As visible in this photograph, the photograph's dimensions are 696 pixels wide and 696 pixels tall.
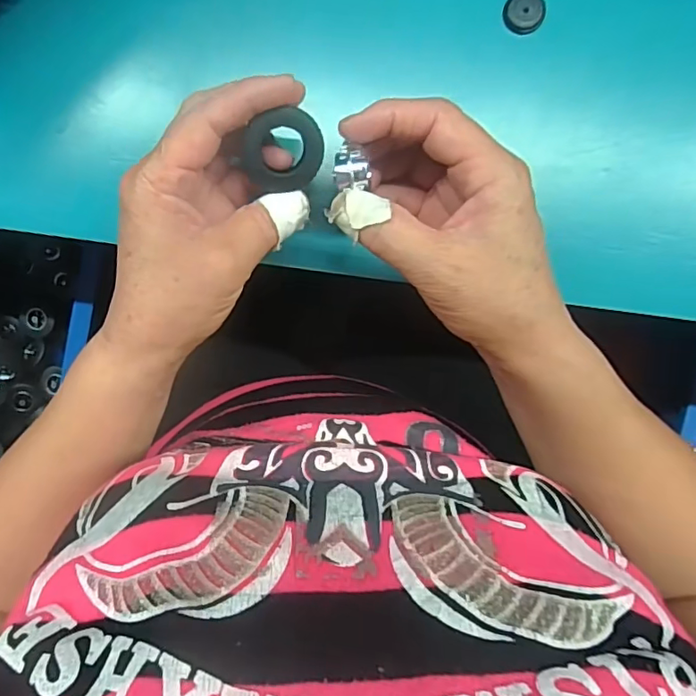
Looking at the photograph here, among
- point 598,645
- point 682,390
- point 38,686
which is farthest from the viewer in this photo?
point 682,390

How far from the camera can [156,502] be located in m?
0.216

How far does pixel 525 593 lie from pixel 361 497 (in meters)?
0.070

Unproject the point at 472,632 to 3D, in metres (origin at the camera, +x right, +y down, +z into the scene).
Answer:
(0.038, 0.091, 0.186)

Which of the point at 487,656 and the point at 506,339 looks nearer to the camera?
the point at 487,656

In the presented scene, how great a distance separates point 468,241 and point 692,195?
0.526ft

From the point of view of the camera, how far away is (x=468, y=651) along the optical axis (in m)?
0.180

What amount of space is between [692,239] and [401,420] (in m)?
0.184

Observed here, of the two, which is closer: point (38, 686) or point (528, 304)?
point (38, 686)

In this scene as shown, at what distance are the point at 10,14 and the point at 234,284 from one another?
22.8cm

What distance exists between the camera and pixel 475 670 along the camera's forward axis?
176mm

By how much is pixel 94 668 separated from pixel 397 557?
0.111 meters

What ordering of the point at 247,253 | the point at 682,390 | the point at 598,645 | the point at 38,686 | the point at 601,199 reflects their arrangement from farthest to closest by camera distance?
1. the point at 682,390
2. the point at 601,199
3. the point at 247,253
4. the point at 598,645
5. the point at 38,686

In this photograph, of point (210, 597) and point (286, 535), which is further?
point (286, 535)

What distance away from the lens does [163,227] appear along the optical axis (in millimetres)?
219

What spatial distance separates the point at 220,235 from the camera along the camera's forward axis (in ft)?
0.749

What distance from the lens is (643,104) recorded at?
32.0 centimetres

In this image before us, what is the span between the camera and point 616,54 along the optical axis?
31.9 cm

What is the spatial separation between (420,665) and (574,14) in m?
0.332

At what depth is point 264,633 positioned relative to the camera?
0.176 metres

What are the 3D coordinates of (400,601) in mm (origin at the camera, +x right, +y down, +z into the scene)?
(16, 86, 192)

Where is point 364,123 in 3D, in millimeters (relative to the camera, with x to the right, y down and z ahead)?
(6, -99, 237)

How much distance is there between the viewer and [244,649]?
0.561ft
